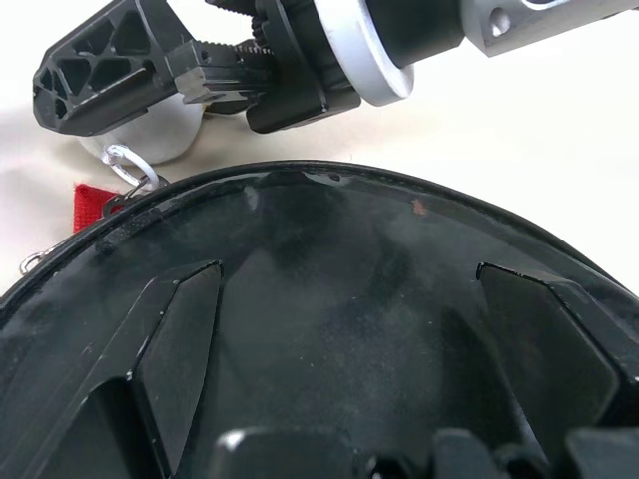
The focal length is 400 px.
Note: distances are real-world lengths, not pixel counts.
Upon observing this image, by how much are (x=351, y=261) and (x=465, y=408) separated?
0.166 ft

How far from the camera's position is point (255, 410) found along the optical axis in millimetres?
90

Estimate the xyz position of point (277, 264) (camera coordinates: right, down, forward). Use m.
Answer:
(-0.013, 0.007, 0.120)

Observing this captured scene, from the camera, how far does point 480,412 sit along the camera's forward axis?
90 mm

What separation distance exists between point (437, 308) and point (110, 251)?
0.096 meters

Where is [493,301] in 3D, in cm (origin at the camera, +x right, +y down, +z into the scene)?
(4.4, 1.5, 10.0)

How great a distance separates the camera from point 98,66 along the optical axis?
4.39 inches

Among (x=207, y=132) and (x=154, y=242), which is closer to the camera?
(x=154, y=242)

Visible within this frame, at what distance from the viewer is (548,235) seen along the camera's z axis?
123mm

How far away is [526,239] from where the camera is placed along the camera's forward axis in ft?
0.402

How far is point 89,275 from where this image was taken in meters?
0.110

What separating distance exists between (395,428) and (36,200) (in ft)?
0.519

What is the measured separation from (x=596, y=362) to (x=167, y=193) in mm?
118

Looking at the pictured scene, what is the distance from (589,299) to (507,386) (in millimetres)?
33

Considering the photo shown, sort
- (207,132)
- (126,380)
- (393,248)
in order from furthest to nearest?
1. (207,132)
2. (393,248)
3. (126,380)

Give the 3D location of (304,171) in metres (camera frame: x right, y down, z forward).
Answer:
(-0.005, -0.024, 0.137)

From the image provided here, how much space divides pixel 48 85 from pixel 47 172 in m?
0.059

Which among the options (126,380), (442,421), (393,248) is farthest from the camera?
(393,248)

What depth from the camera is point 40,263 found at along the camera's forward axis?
10.9 cm

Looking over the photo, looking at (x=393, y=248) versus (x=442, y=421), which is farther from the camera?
(x=393, y=248)

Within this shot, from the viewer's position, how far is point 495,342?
100mm

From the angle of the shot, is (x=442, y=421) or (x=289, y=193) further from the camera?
(x=289, y=193)

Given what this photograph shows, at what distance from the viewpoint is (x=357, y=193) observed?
13.5cm
